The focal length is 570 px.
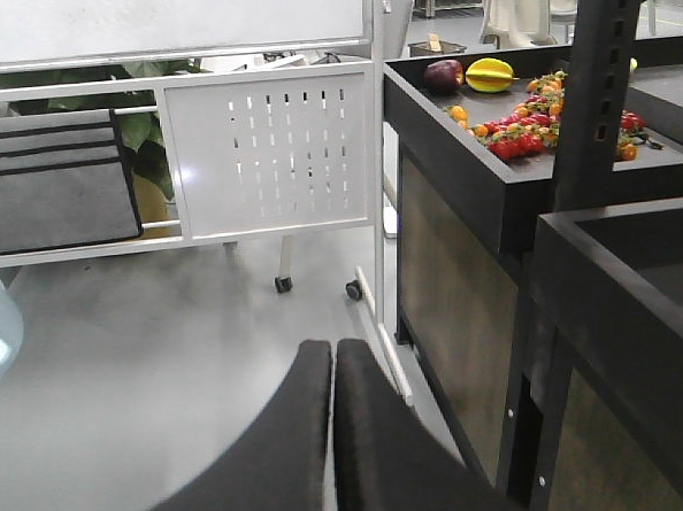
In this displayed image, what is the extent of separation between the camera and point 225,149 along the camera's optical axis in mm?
1259

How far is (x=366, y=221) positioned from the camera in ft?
4.593

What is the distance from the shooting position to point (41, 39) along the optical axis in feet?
3.590

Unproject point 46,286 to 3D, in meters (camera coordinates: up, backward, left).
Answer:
(-0.109, -2.002, 1.037)

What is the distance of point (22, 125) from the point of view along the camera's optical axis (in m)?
1.154

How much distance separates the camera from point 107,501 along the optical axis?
3.997ft

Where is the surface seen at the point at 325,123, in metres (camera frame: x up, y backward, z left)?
(0.297, -1.268, 0.035)

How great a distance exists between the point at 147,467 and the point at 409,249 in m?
0.779

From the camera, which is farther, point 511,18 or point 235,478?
point 511,18

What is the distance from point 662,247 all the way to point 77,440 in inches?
51.29

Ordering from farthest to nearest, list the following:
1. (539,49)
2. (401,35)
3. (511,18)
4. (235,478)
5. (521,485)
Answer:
(511,18) > (401,35) > (539,49) > (521,485) > (235,478)

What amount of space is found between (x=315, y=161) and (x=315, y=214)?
0.136 meters

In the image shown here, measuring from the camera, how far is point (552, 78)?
127.5 cm

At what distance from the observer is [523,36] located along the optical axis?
87.84 inches

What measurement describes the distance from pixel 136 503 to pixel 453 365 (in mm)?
723

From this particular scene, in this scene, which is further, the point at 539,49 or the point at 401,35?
the point at 401,35

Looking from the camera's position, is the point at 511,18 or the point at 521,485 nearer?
the point at 521,485

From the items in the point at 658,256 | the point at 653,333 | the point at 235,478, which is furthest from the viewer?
the point at 658,256

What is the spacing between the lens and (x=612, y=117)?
59.0cm

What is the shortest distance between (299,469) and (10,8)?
4.164ft

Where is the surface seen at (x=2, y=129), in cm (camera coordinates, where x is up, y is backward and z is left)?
(25.9, -115.1, 69.1)

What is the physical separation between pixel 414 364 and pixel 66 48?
43.24 inches

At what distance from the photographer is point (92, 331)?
1.757m
